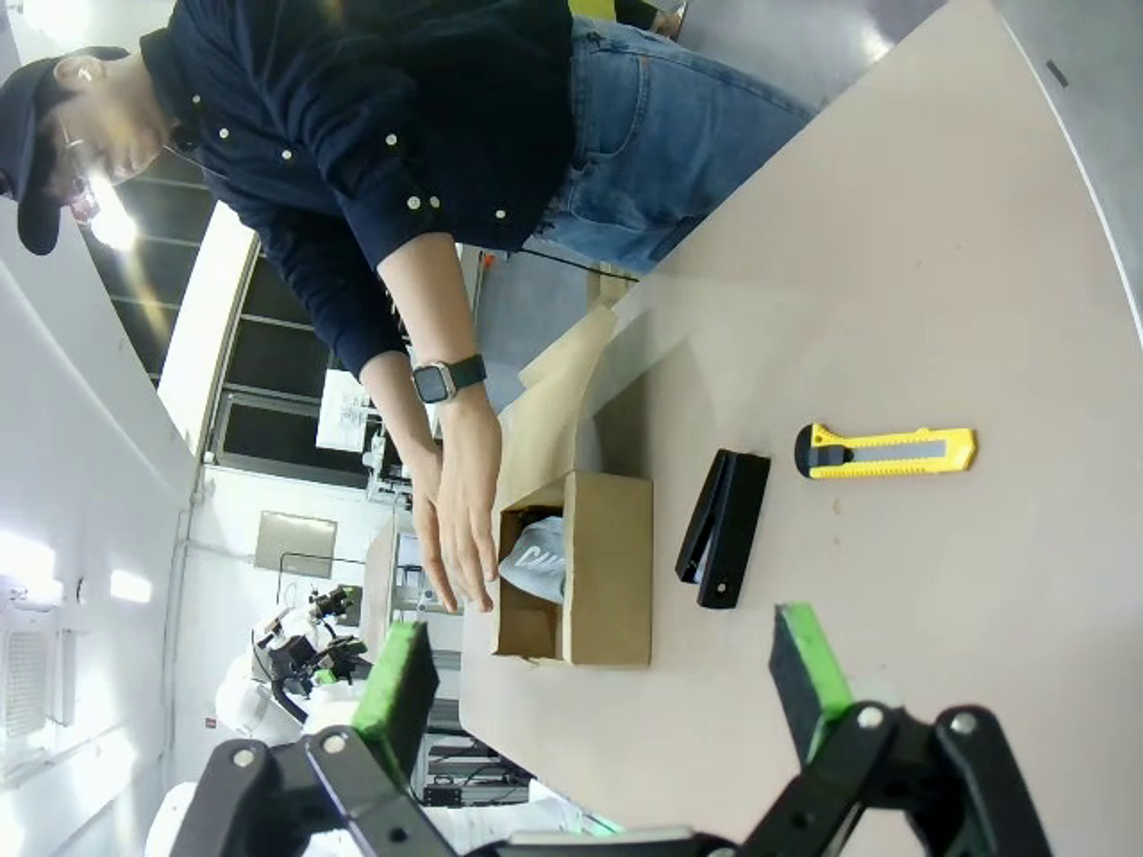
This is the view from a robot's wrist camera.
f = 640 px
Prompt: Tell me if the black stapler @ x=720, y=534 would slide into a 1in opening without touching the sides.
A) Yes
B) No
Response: B)

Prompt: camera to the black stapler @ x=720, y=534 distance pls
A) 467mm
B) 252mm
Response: A)

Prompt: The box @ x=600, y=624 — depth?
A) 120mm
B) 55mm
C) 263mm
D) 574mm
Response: D)

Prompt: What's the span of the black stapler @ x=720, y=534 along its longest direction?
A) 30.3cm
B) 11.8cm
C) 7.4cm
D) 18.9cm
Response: B)

